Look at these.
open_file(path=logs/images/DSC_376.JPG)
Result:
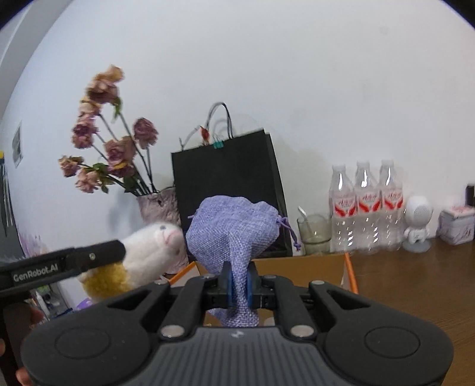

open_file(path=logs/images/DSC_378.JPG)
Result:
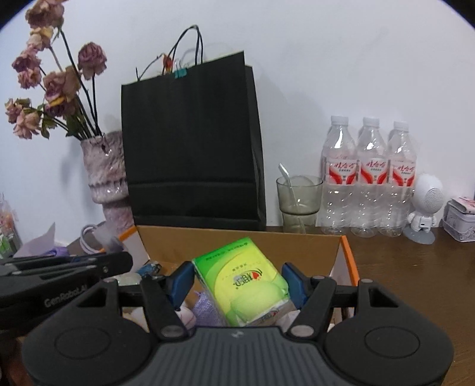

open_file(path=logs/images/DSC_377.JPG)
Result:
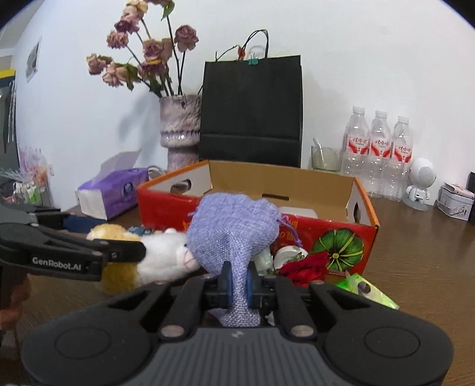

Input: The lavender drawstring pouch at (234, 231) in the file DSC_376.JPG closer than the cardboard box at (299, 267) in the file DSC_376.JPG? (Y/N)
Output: Y
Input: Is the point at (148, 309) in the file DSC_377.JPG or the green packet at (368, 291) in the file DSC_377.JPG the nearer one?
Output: The point at (148, 309) in the file DSC_377.JPG, I think.
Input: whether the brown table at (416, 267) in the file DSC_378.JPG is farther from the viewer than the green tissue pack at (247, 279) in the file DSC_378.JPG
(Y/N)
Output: Y
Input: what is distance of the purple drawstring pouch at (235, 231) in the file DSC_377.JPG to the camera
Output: It's roughly 14 cm from the lens.
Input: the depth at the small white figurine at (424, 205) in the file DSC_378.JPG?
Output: Depth: 32 cm.
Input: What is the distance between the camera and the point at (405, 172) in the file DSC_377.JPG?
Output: Its depth is about 45 cm.
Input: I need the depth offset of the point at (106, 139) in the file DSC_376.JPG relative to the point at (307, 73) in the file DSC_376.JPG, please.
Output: Roughly 26 cm.
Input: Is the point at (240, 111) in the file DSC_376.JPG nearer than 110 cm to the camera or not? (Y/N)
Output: Y
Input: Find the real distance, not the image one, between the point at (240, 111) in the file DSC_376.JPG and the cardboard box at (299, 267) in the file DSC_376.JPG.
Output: The distance is about 42 cm.
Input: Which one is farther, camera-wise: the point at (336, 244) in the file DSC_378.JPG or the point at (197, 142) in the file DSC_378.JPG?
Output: Farther: the point at (197, 142) in the file DSC_378.JPG
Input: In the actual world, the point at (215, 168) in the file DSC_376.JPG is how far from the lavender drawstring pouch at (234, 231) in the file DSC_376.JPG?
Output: They're about 39 cm apart.
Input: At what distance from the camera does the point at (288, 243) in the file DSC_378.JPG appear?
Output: I'd estimate 29 cm.
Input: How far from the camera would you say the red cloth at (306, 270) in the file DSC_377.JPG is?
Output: 20 cm, roughly.
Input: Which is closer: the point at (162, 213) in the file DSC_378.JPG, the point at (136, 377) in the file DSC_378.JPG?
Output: Pretty sure it's the point at (136, 377) in the file DSC_378.JPG.
